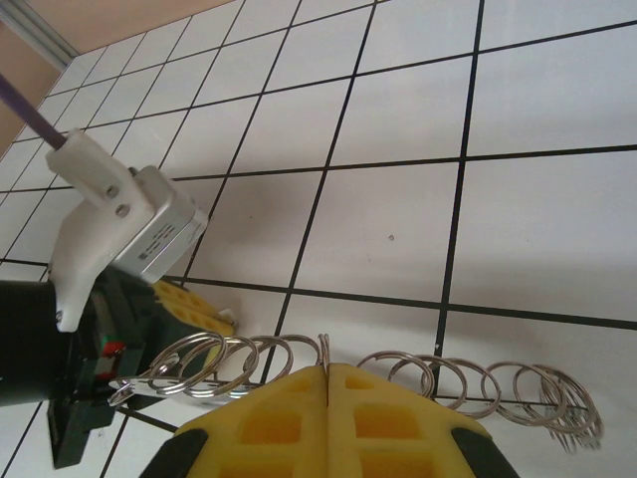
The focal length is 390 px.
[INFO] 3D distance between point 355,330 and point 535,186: 13.2 centimetres
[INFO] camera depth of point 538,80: 25.7 centimetres
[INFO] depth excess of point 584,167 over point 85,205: 3.9 centimetres
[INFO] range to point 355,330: 22.8 centimetres
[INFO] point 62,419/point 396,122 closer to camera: point 62,419
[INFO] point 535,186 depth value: 22.3 centimetres
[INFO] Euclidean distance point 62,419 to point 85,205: 9.5 centimetres
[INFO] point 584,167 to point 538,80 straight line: 7.7 centimetres
